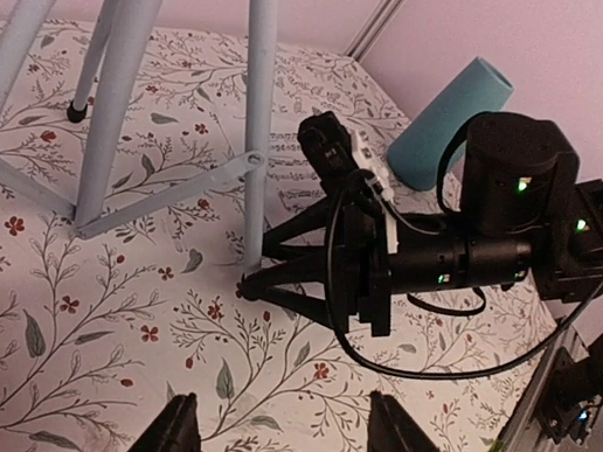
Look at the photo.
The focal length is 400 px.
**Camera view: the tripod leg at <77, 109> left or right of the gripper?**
left

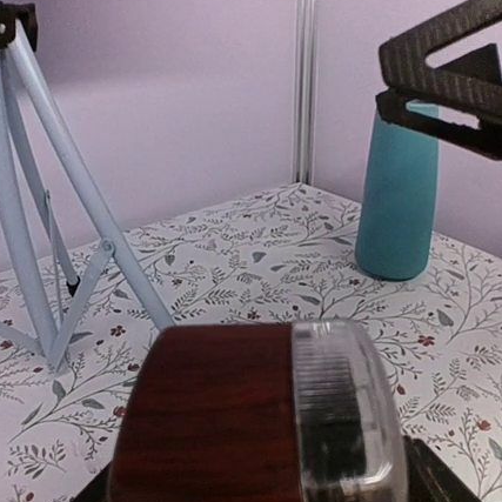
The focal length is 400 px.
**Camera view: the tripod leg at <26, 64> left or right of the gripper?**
left

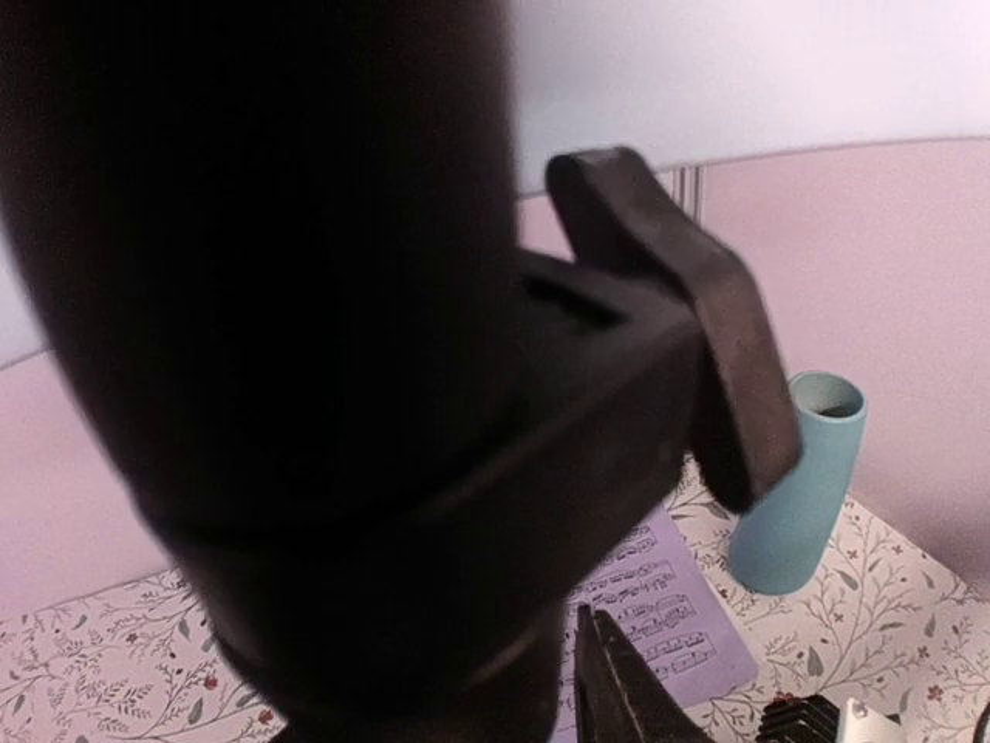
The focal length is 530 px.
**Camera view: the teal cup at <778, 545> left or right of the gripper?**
right

